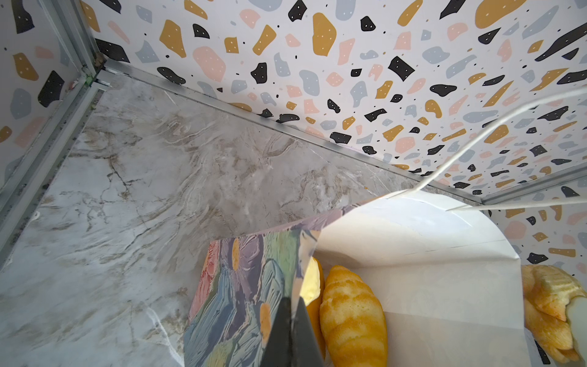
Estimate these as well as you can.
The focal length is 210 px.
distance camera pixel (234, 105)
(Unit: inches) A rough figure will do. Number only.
18
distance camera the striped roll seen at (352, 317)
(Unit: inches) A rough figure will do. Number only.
7
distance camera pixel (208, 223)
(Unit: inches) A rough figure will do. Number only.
13
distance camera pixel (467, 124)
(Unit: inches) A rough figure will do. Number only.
19
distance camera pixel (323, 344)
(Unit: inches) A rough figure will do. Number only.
7
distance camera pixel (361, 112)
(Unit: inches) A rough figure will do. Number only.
18
